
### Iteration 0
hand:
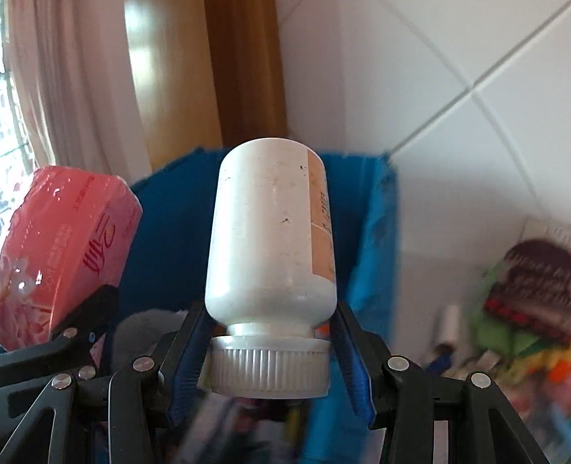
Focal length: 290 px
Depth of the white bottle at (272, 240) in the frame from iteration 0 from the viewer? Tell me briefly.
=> About 101 mm.
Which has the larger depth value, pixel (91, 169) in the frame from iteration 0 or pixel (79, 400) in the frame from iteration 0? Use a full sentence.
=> Pixel (91, 169) in the frame from iteration 0 is the farther one.

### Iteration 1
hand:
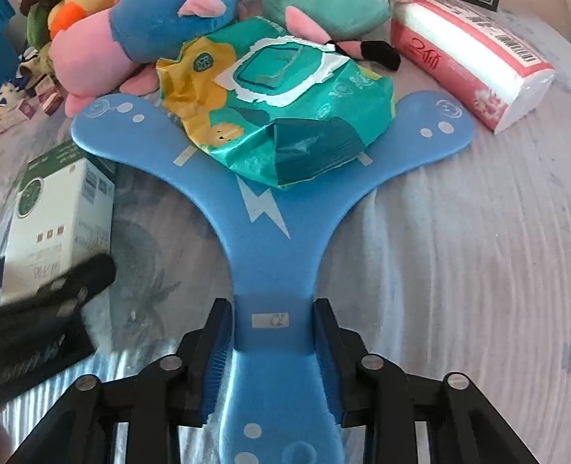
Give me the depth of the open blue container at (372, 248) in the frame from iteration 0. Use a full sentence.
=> The open blue container at (372, 248) in the frame from iteration 0 sits about 251 mm away.
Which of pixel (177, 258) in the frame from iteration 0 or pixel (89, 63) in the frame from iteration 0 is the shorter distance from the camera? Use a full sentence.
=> Pixel (177, 258) in the frame from iteration 0 is the nearer one.

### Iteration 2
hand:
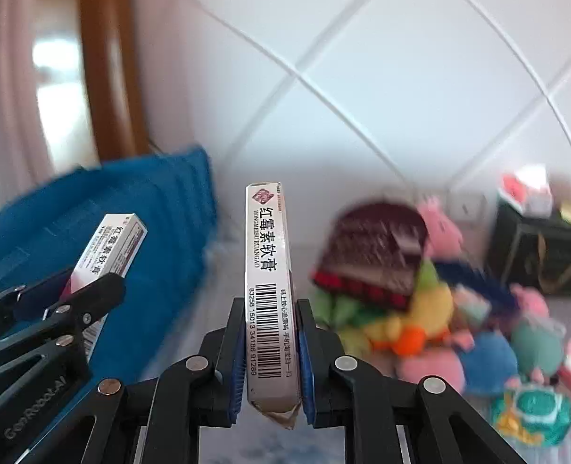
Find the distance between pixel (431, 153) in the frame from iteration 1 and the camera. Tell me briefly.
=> 155 mm or so.
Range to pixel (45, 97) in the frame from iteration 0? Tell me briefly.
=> Close to 713 mm.
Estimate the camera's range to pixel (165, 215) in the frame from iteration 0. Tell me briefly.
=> Roughly 503 mm from the viewpoint.
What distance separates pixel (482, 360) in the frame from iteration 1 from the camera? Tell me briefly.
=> I'd estimate 112 mm.
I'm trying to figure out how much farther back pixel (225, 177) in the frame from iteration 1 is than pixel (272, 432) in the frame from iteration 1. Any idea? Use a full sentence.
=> Pixel (225, 177) in the frame from iteration 1 is farther by 49 mm.
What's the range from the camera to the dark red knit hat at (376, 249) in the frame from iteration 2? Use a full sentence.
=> The dark red knit hat at (376, 249) in the frame from iteration 2 sits about 403 mm away.
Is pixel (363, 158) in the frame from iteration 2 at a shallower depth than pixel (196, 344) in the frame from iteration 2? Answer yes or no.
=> No
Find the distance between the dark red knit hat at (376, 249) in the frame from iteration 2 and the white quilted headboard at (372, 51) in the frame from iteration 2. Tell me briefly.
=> Best guess: 423 mm.
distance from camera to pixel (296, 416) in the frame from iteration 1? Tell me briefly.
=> 101 mm or so.
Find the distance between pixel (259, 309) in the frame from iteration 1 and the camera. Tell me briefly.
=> Roughly 120 mm.
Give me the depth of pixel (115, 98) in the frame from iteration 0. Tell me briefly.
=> Approximately 958 mm.
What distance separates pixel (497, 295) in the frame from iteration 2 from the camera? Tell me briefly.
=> That's 391 mm.
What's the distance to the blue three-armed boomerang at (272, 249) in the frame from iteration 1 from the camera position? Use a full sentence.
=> The blue three-armed boomerang at (272, 249) in the frame from iteration 1 sits about 131 mm away.
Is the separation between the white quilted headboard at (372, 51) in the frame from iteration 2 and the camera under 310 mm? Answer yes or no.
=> No
